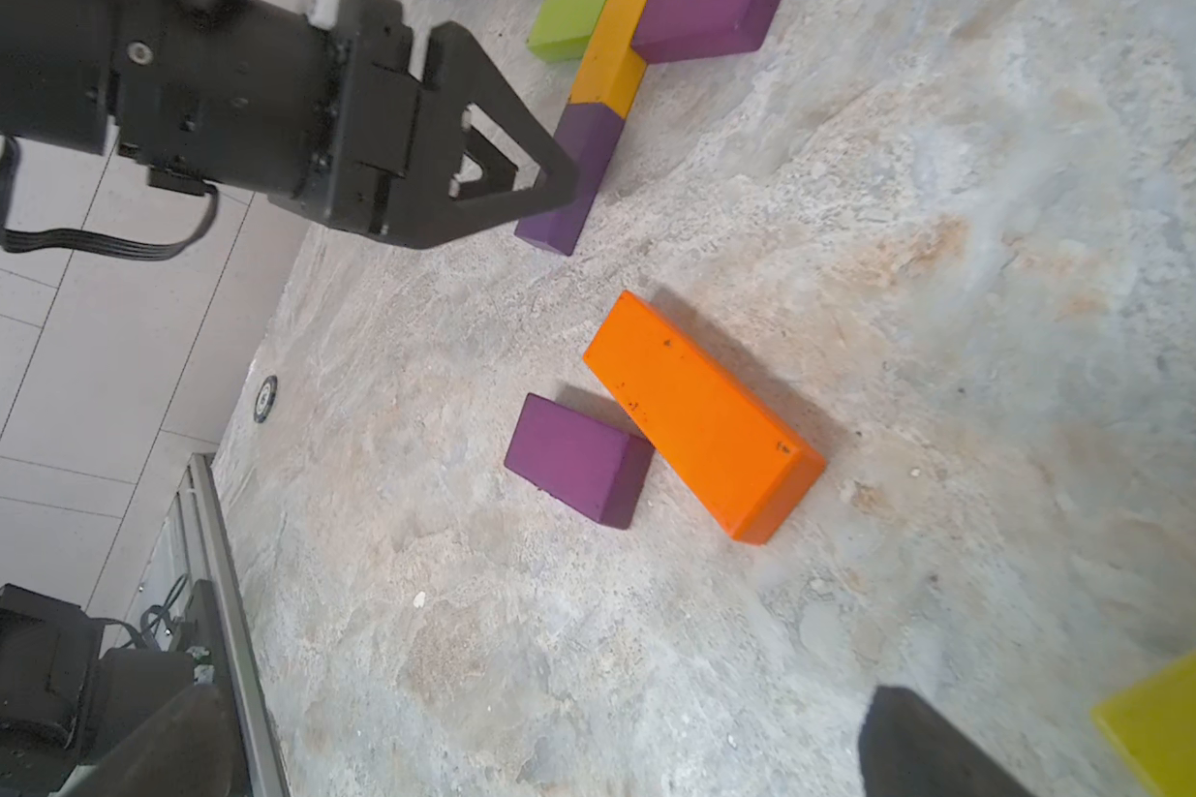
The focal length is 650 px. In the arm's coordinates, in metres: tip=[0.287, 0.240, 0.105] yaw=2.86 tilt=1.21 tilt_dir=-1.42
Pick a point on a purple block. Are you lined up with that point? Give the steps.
Purple block: at (582, 458)
Spot straight below the gripper: (856, 737)
Offset right in the picture ≈ -0.070 m
Offset up in the picture ≈ 0.079 m
Picture right, in the arm's axes = (cos(yaw), sin(yaw)) = (cos(2.86), sin(2.86)) = (-0.961, 0.278)
Picture up, in the arm's axes = (-sin(yaw), cos(yaw)) = (-0.278, -0.961)
Move = offset right * picture right + offset up * picture up = -0.070 * (-0.961, 0.278) + 0.079 * (-0.278, -0.961) = (0.045, -0.095) m
New position = tip + move = (0.287, 0.240) + (0.045, -0.095) = (0.332, 0.145) m
Length of the move = sqrt(0.045^2 + (-0.095)^2) = 0.105 m
Lined up (within 0.02 m)? 0.105 >= 0.02, so no
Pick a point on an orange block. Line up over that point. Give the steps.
Orange block: at (737, 454)
Spot straight below the gripper: (856, 737)
Offset right in the picture ≈ -0.010 m
Offset up in the picture ≈ 0.062 m
Picture right, in the arm's axes = (cos(yaw), sin(yaw)) = (cos(2.86), sin(2.86)) = (-0.961, 0.278)
Picture up, in the arm's axes = (-sin(yaw), cos(yaw)) = (-0.278, -0.961)
Move = offset right * picture right + offset up * picture up = -0.010 * (-0.961, 0.278) + 0.062 * (-0.278, -0.961) = (-0.008, -0.062) m
New position = tip + move = (0.287, 0.240) + (-0.008, -0.062) = (0.279, 0.178) m
Length of the move = sqrt((-0.008)^2 + (-0.062)^2) = 0.063 m
Lined up already (within 0.02 m)? 0.063 >= 0.02, so no
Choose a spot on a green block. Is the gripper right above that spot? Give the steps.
Green block: at (568, 10)
Spot straight below the gripper: (856, 737)
Offset right in the picture ≈ -0.062 m
Offset up in the picture ≈ 0.300 m
Picture right, in the arm's axes = (cos(yaw), sin(yaw)) = (cos(2.86), sin(2.86)) = (-0.961, 0.278)
Picture up, in the arm's axes = (-sin(yaw), cos(yaw)) = (-0.278, -0.961)
Move = offset right * picture right + offset up * picture up = -0.062 * (-0.961, 0.278) + 0.300 * (-0.278, -0.961) = (-0.024, -0.306) m
New position = tip + move = (0.287, 0.240) + (-0.024, -0.306) = (0.263, -0.066) m
Length of the move = sqrt((-0.024)^2 + (-0.306)^2) = 0.307 m
Lined up (within 0.02 m)? 0.307 >= 0.02, so no
